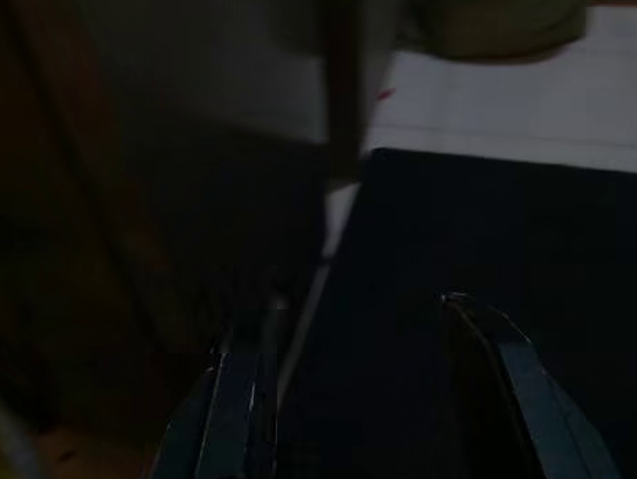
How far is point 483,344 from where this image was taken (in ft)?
0.283

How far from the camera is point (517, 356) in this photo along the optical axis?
8.3 cm

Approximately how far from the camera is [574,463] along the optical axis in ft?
0.223

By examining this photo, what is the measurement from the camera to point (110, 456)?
79.0 cm

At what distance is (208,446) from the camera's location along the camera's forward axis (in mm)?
73

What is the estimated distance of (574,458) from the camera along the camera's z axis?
2.69 inches

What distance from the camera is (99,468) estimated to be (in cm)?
78.2
